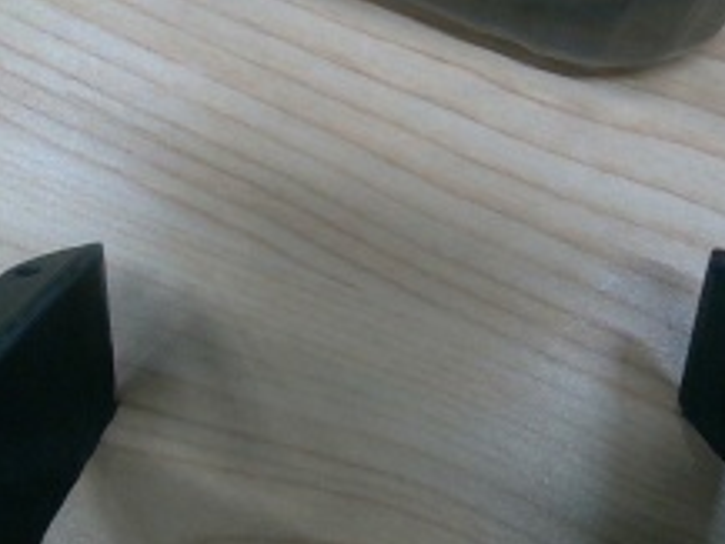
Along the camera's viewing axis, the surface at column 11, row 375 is 0.065 m out.
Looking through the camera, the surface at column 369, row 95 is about 0.125 m away.
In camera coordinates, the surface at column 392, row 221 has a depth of 0.113 m.
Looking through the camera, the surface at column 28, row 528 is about 0.068 m away.
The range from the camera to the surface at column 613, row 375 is 0.104 m.
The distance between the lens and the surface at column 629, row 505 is 0.096 m.
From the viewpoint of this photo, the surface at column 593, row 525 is 0.094 m away.
